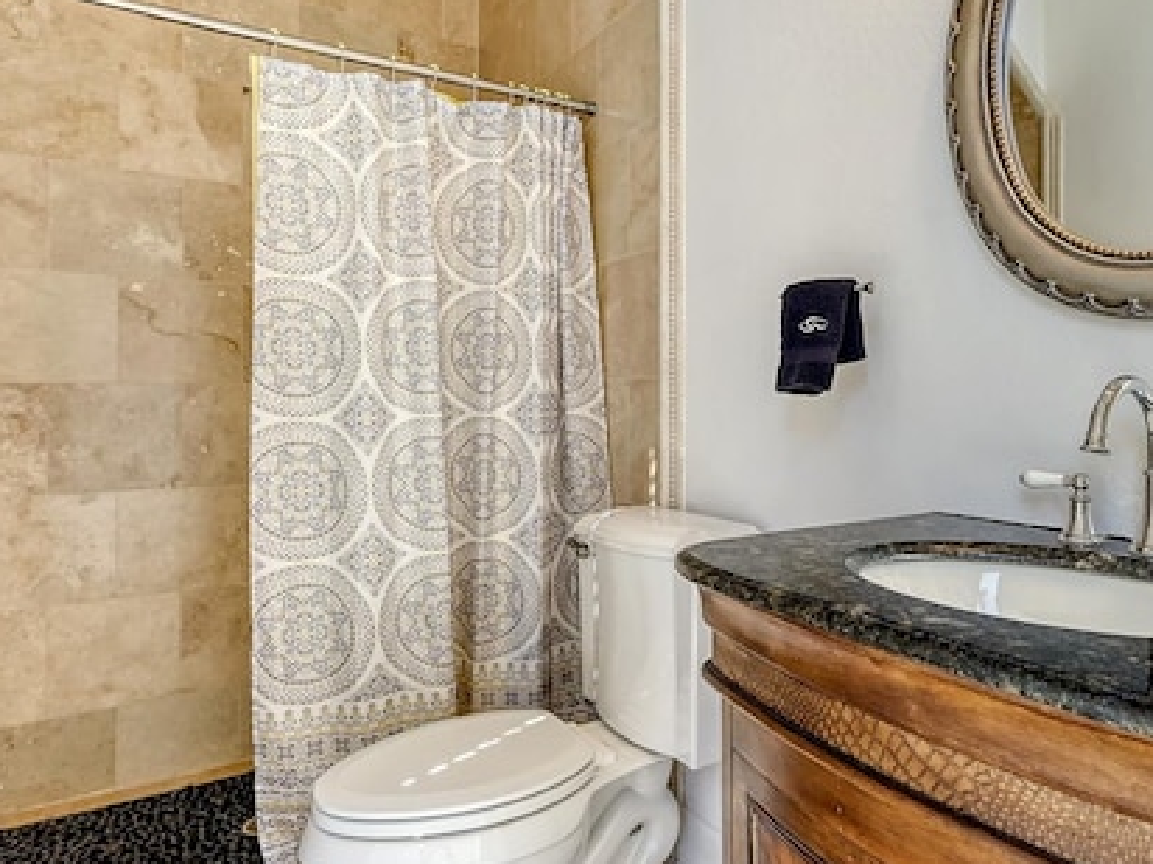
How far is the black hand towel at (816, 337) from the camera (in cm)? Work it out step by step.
Edge pixels: (820, 278), (820, 394)
Real size ≈ 19.2 cm
Apparent size = 394 − 278 = 116 px
Focal length ≈ 850 px
Distance = focal length × real size / apparent size = 850 × 19.2 / 116 = 140.7 cm
